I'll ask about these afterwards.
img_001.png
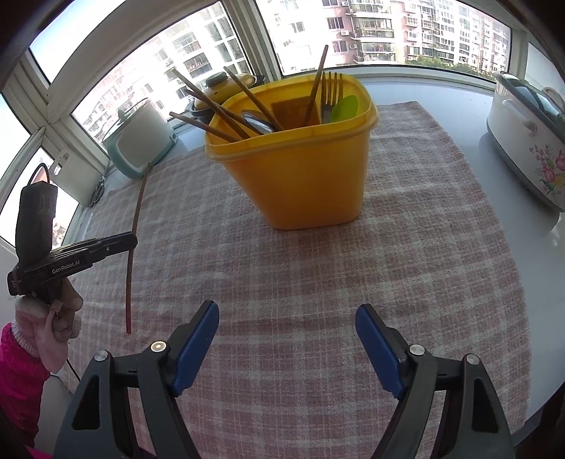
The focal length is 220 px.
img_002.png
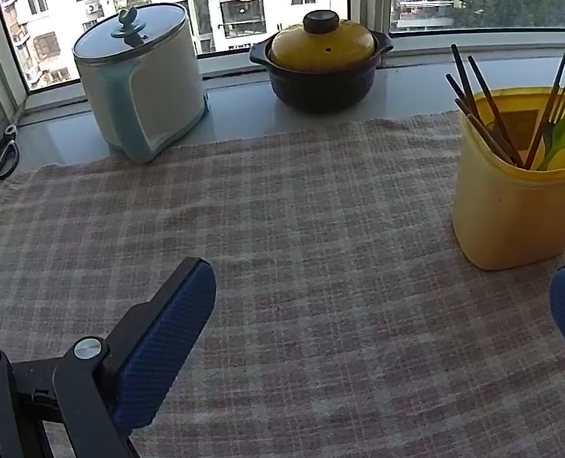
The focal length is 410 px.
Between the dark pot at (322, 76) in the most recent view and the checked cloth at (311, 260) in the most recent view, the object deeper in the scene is the dark pot.
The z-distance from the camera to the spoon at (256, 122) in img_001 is 8 in.
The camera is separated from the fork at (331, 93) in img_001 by 7 in.
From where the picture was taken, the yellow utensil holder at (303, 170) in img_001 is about 6 in away.
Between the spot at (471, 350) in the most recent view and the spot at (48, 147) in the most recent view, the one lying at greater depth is the spot at (48, 147) in the most recent view.
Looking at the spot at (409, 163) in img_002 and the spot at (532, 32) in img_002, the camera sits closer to the spot at (409, 163) in img_002.
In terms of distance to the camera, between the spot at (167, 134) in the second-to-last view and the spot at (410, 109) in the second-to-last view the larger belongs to the spot at (167, 134) in the second-to-last view.
